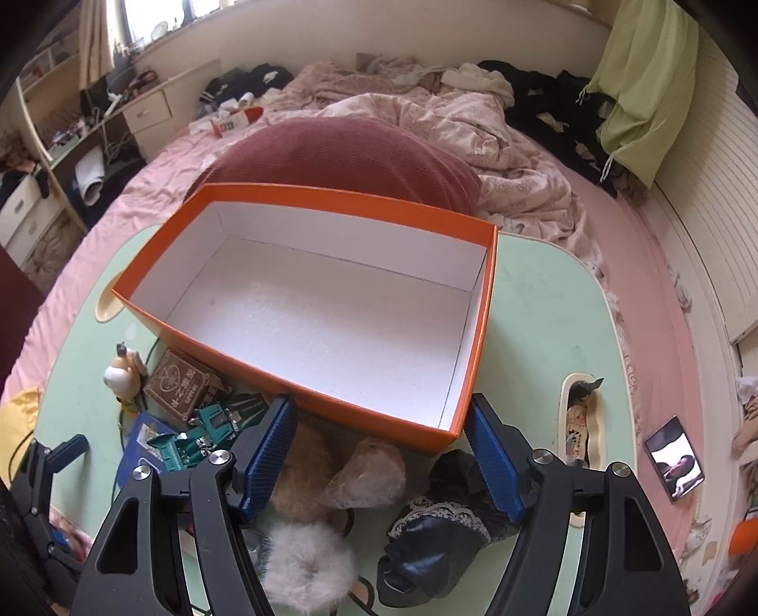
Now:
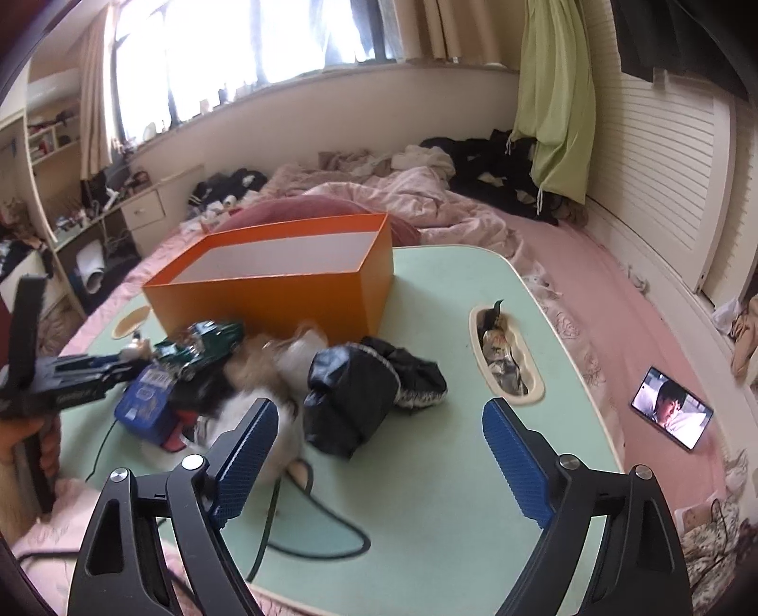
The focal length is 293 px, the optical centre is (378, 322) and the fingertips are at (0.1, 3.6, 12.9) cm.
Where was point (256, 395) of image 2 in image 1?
[309, 537]
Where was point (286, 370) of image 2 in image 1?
[349, 505]
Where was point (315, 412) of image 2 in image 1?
[399, 596]
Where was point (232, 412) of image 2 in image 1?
[283, 556]
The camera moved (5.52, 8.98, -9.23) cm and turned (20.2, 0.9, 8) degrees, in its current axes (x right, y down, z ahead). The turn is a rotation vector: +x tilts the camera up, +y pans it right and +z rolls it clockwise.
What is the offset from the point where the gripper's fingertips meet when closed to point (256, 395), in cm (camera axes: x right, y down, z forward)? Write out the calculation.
Match in image 1: (309, 537)
Lens distortion: too large to triangulate
Estimated depth ≈ 15.7 cm
Right of the camera ≈ -7.2 cm
Down from the camera ≈ 4.3 cm
From the fingertips = (right, down, depth) - fingertips = (-7.2, 4.3, 15.7) - (0.1, 3.6, 12.9) = (-7.3, 0.7, 2.8) cm
Is that point where the fingertips would close? no
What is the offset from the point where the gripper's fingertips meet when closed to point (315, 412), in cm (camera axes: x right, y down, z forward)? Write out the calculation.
Match in image 1: (399, 596)
Lens distortion: too large to triangulate
Estimated depth ≈ 13.2 cm
Right of the camera ≈ -3.0 cm
Down from the camera ≈ 4.3 cm
From the fingertips = (right, down, depth) - fingertips = (-3.0, 4.3, 13.2) - (0.1, 3.6, 12.9) = (-3.1, 0.7, 0.3) cm
Is that point where the fingertips would close? maybe
